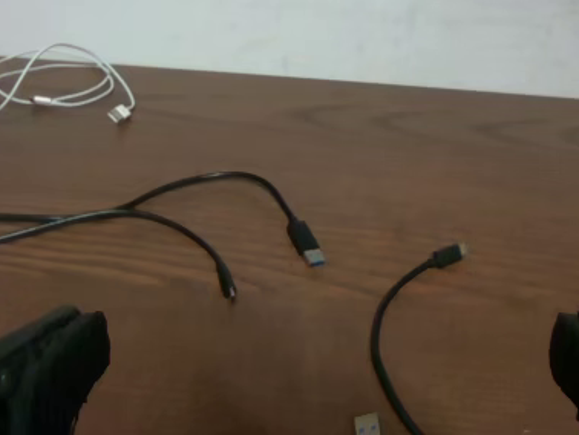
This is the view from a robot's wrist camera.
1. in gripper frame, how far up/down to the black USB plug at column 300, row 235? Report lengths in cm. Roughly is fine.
Down: 13 centimetres
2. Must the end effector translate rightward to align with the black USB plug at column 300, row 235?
No
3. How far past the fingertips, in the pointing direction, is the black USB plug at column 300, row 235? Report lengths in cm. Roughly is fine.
23 centimetres
